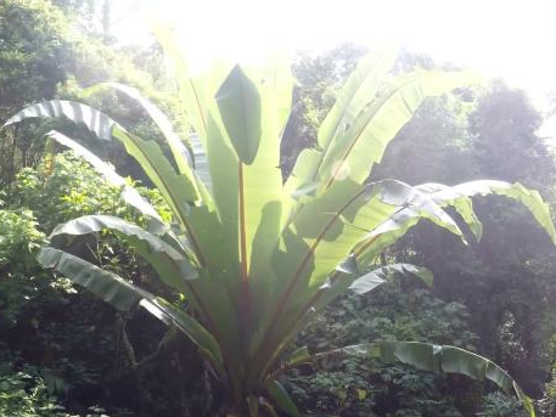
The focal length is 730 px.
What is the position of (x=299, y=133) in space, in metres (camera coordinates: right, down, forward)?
(0.29, -1.02, 9.93)

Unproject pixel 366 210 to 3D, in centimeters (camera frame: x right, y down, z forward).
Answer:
(55, 2, 456)

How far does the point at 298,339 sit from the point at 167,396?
1392mm

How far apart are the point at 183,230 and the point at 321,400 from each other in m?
1.88

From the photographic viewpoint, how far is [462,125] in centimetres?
973

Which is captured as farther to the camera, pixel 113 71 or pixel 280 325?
pixel 113 71

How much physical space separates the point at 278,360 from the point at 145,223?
1551 mm

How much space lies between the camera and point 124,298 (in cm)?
455

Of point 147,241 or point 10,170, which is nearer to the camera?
point 147,241

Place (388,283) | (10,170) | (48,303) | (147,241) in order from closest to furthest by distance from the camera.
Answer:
(147,241) → (48,303) → (388,283) → (10,170)

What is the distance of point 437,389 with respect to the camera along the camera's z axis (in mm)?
6560

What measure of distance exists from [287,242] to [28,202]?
2.86 meters

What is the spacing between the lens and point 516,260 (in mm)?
8959

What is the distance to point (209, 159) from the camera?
4652 millimetres

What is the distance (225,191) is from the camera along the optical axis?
4.55 meters

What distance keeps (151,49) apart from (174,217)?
8831mm

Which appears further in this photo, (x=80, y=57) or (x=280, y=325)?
(x=80, y=57)

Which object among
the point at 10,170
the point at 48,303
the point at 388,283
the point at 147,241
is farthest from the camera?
the point at 10,170

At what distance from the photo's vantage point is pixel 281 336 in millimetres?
4788

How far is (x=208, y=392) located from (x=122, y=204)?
62.9 inches

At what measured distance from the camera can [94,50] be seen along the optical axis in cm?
1076

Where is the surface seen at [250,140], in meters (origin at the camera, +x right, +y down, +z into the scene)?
(-0.15, -0.37, 3.93)

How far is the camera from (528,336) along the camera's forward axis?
365 inches
